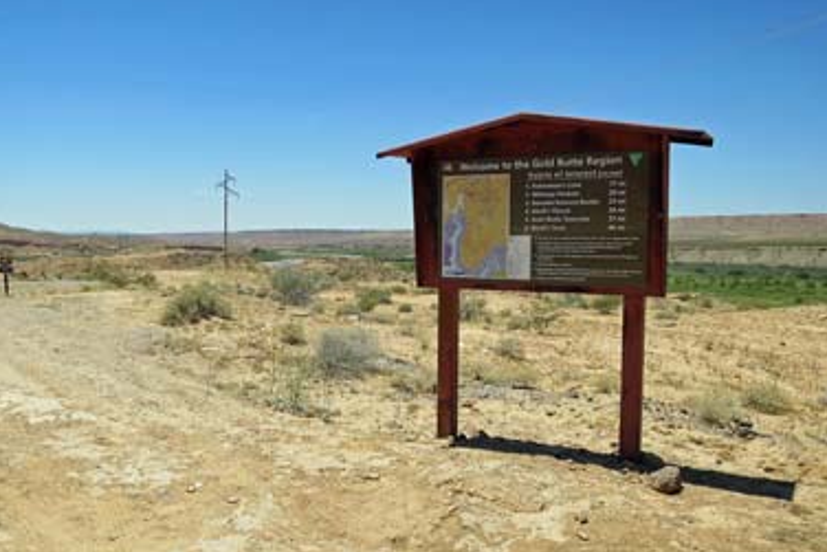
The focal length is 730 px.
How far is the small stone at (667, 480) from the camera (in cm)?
657.8
